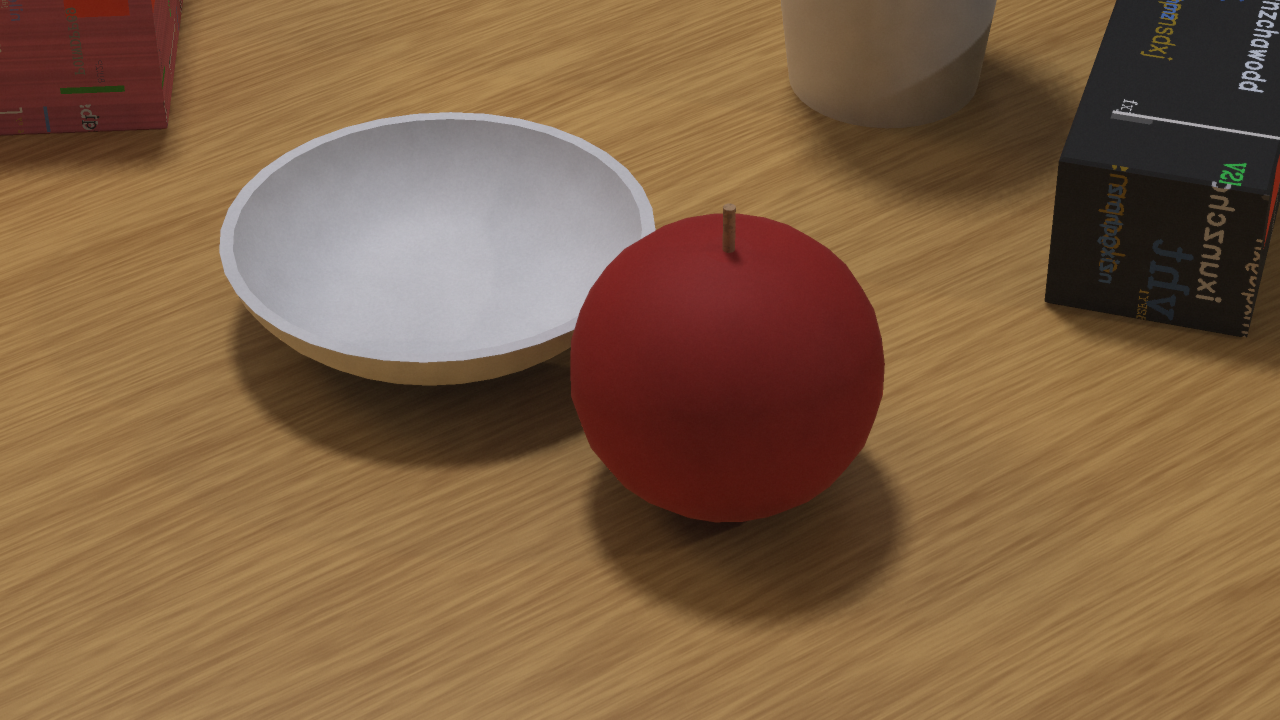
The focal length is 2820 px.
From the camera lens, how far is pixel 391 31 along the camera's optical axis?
2.435 ft

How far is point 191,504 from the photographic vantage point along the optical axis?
591 millimetres

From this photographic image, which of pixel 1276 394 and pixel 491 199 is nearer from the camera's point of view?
pixel 1276 394

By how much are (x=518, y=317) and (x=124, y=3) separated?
0.435 feet

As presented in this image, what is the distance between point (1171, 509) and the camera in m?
0.588

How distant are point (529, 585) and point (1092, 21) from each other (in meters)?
0.262

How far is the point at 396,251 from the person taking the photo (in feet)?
2.152

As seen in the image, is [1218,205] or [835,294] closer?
[835,294]

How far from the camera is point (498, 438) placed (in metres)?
0.608

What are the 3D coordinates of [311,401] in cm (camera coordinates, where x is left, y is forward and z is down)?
(7.2, 61.8, 0.9)

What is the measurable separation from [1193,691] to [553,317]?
0.563 feet

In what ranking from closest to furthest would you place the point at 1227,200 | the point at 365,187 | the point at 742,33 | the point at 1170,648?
1. the point at 1170,648
2. the point at 1227,200
3. the point at 365,187
4. the point at 742,33

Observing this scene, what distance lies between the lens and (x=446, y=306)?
63.9cm

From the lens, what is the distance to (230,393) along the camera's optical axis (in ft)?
2.036

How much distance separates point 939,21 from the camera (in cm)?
68.3

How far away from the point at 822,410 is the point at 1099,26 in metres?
0.230

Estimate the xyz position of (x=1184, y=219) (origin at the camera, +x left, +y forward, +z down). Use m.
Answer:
(-0.120, 0.620, -0.031)

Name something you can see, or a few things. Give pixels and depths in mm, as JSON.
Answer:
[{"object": "bowl", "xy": [431, 244], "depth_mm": 658}]
